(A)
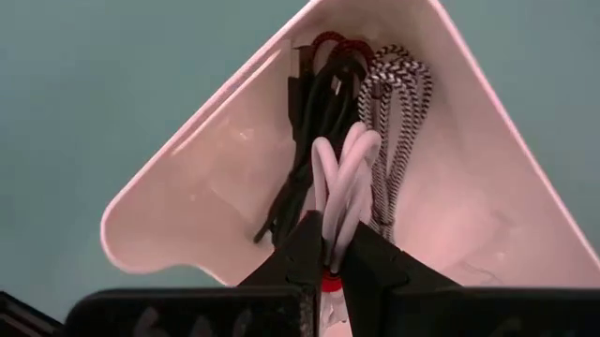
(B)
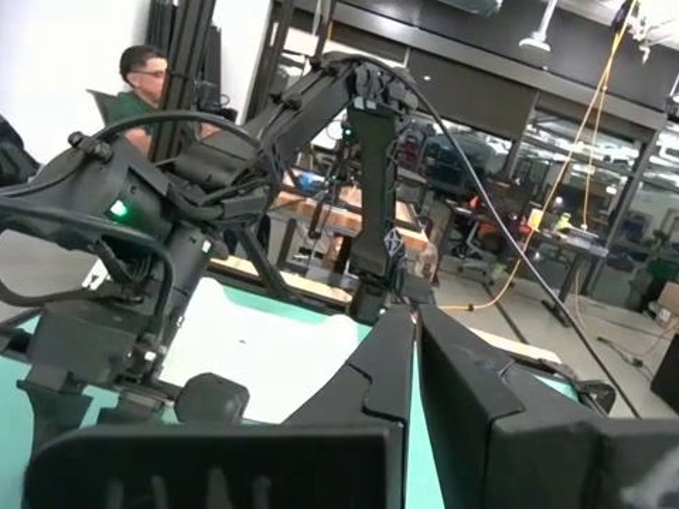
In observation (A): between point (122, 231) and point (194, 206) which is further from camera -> It would be point (194, 206).
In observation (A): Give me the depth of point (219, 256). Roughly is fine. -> 18 centimetres, roughly.
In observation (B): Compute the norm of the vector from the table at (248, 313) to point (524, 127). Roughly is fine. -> Around 414 centimetres.
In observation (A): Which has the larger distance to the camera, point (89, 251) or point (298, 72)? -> point (89, 251)
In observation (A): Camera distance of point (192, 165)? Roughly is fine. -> Somewhere near 18 centimetres.
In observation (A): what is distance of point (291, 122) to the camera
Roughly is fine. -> Around 17 centimetres.
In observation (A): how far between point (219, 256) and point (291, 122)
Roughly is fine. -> Approximately 9 centimetres.
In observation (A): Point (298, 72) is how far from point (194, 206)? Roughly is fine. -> It comes to 10 centimetres.
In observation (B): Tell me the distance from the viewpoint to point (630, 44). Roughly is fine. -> Its depth is about 374 centimetres.
